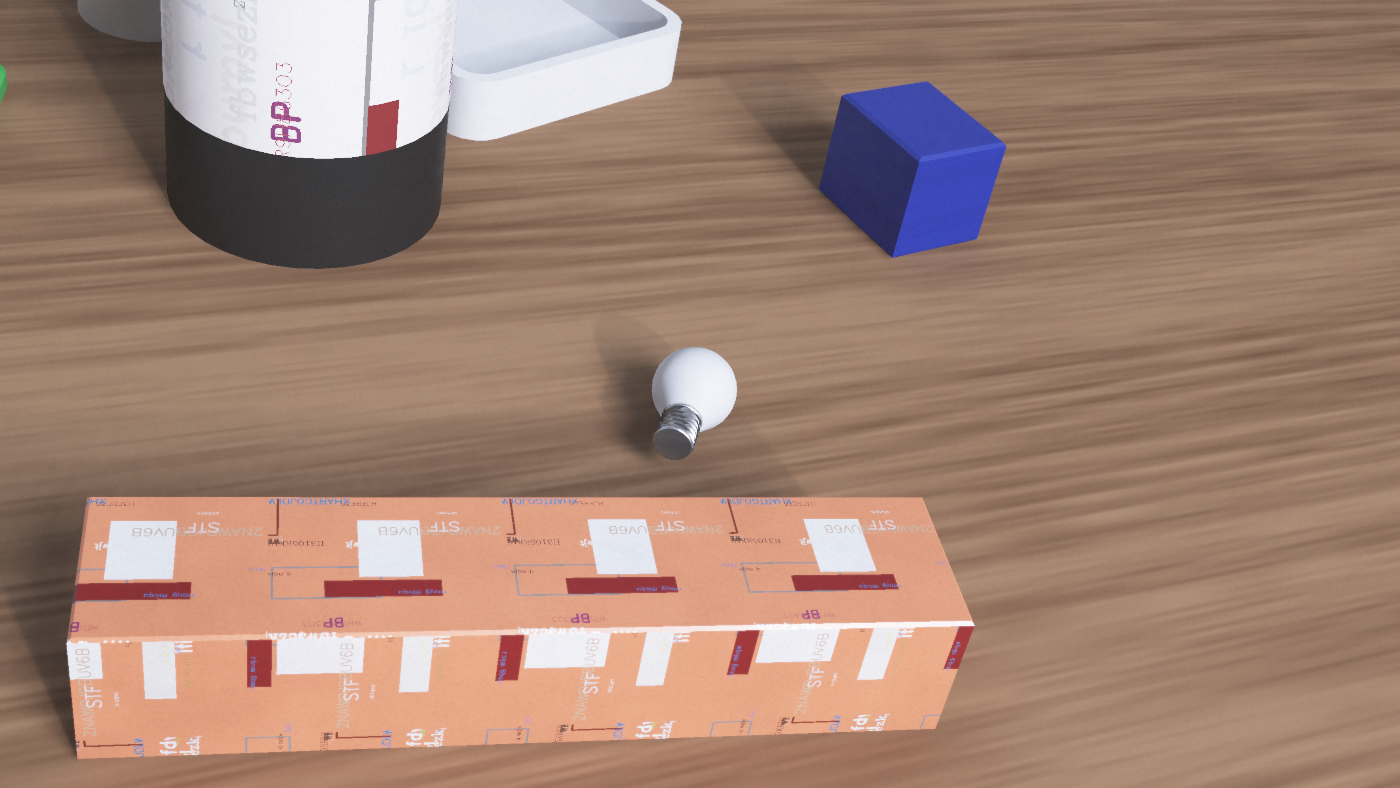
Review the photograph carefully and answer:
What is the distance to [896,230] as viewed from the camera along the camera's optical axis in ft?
1.90

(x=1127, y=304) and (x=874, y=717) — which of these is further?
(x=1127, y=304)

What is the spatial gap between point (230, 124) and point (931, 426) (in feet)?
0.75

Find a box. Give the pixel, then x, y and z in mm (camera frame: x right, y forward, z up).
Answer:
[503,621], at (-43, 370, -50)

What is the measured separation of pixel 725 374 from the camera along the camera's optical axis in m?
0.48

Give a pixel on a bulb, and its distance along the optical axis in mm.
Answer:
[690,398], 474 mm

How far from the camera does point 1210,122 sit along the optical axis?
27.99 inches

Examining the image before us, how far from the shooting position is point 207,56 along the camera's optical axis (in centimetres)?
48.5

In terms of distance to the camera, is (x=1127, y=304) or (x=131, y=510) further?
(x=1127, y=304)

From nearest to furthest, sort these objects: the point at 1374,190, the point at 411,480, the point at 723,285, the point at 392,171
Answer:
the point at 411,480, the point at 392,171, the point at 723,285, the point at 1374,190

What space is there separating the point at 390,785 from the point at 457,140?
11.17 inches

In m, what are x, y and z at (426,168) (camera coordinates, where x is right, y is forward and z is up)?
(-0.086, 0.531, 0.071)

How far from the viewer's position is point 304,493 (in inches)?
17.57

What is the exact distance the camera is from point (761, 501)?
1.362 feet

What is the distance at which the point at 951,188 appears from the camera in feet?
1.89

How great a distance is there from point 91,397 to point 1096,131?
41.2cm

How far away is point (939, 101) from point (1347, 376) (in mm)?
168

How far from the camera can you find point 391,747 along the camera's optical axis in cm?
38.5

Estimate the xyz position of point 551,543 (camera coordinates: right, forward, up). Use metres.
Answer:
(-0.034, 0.391, -0.035)
